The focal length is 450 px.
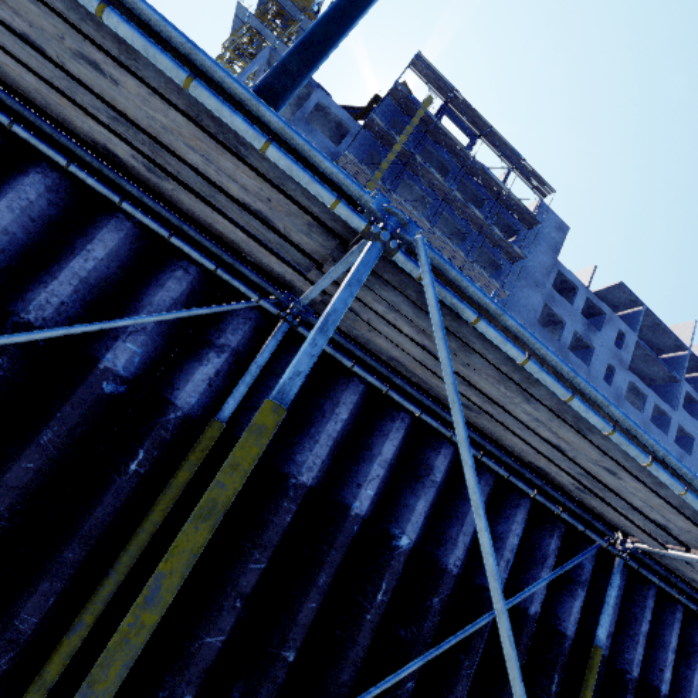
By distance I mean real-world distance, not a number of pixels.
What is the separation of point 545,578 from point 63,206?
15.7 feet

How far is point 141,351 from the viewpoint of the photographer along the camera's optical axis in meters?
3.11

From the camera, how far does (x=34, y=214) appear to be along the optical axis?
9.98 ft

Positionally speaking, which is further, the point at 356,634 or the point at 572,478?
the point at 572,478

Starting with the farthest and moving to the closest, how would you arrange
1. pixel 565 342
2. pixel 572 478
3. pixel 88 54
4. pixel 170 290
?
1. pixel 565 342
2. pixel 572 478
3. pixel 170 290
4. pixel 88 54

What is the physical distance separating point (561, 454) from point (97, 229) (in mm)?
3684

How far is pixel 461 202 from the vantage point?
34639mm

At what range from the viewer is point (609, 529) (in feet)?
14.0

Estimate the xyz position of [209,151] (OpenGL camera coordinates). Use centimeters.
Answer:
(-71, 102, -243)

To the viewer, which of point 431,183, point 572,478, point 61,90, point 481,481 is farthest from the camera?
point 431,183

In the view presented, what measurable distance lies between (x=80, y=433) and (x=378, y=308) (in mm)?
1993

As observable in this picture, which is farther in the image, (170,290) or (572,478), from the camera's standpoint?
(572,478)

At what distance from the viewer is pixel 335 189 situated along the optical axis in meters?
2.13

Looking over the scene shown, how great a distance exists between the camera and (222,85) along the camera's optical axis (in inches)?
74.5

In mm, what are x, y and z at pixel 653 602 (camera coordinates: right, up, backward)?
(3221, -2677, -4514)

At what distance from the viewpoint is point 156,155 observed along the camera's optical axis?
2.71 metres

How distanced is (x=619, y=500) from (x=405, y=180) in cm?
3524

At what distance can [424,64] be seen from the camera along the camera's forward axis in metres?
35.8

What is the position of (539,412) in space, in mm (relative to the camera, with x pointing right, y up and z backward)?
(1301, -429, -2984)

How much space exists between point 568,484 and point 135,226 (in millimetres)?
3937

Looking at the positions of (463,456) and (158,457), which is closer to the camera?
(463,456)

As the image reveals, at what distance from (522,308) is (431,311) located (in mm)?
37932

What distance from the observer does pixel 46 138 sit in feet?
10.6
